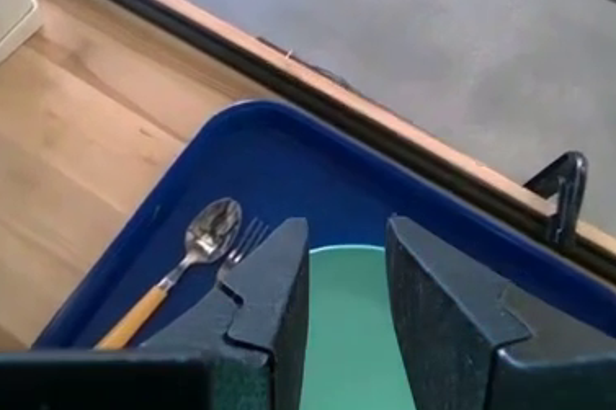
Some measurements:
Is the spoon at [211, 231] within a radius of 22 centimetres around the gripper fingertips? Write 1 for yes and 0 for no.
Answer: 0
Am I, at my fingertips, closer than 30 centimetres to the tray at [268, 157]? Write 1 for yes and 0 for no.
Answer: 0
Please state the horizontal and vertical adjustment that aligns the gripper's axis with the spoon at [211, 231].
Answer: left 9.3 centimetres; down 18.3 centimetres
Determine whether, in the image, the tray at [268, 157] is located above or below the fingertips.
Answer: above
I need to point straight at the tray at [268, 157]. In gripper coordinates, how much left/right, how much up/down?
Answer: left 4.4 centimetres; down 13.6 centimetres
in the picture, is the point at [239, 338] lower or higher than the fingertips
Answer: lower
